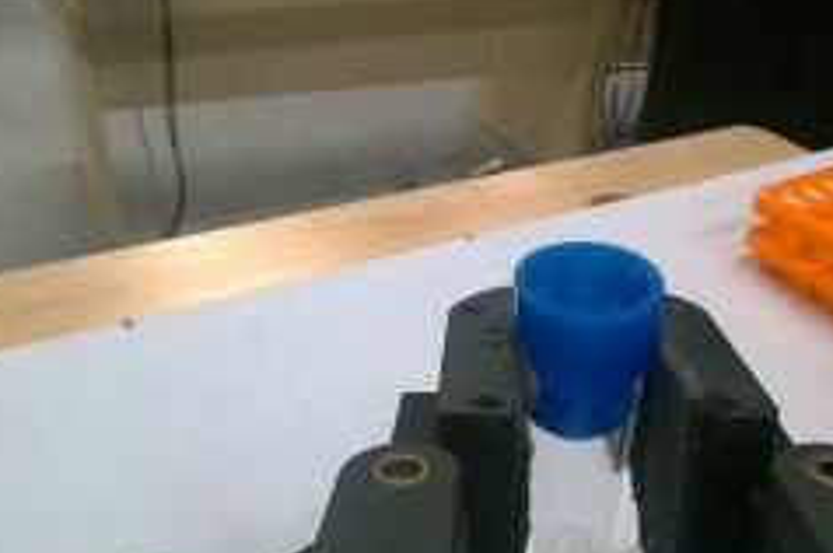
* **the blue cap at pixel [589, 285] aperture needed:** 17 millimetres
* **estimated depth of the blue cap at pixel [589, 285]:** 111 millimetres
